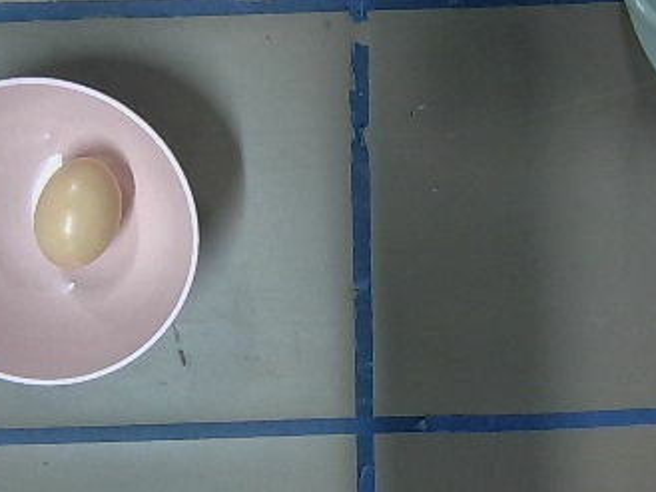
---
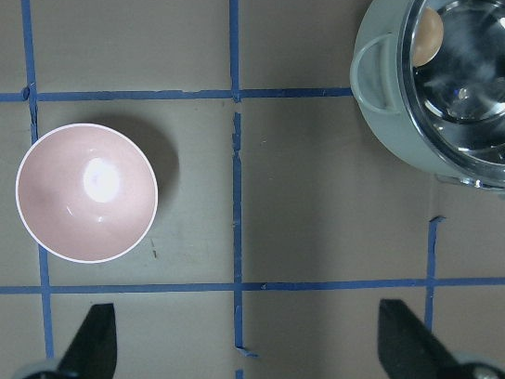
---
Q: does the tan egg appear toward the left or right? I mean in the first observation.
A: Left
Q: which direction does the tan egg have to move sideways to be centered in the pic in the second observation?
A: Left
